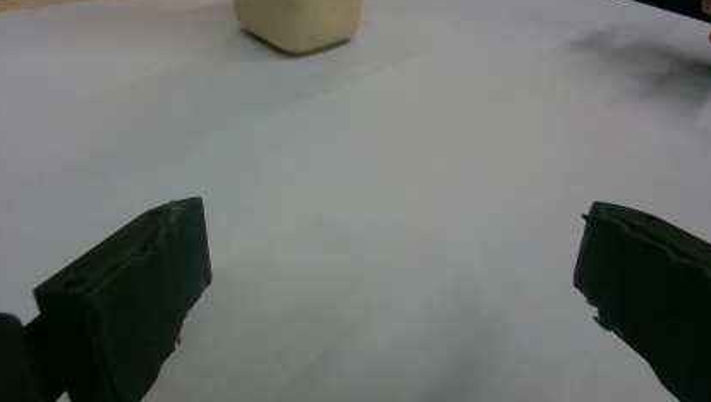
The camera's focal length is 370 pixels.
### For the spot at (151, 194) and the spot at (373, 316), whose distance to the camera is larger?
the spot at (151, 194)

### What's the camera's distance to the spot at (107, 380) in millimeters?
58 millimeters

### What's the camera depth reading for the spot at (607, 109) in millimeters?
283 millimeters

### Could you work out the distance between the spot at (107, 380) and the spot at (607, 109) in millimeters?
337 millimeters

